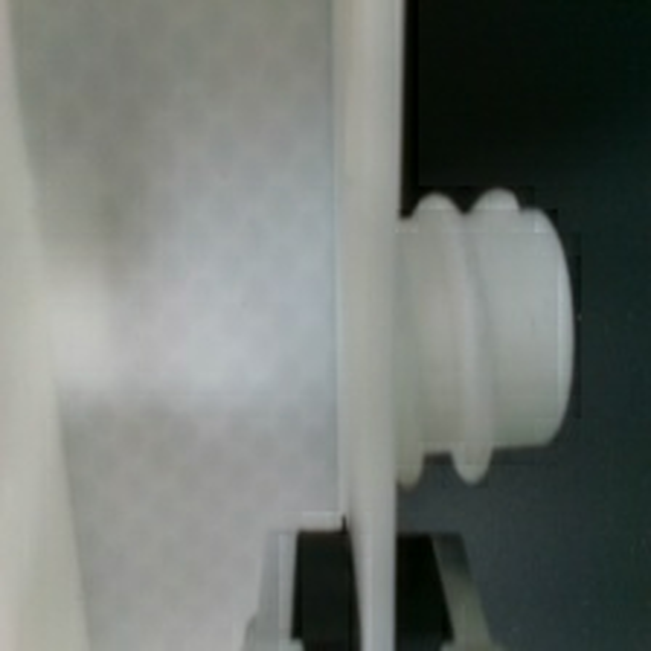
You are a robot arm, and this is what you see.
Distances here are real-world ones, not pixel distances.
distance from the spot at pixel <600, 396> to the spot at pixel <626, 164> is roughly 35 mm
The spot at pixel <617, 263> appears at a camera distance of 118 mm.
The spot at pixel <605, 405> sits 125 mm from the camera.
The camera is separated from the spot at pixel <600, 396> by 124 mm.
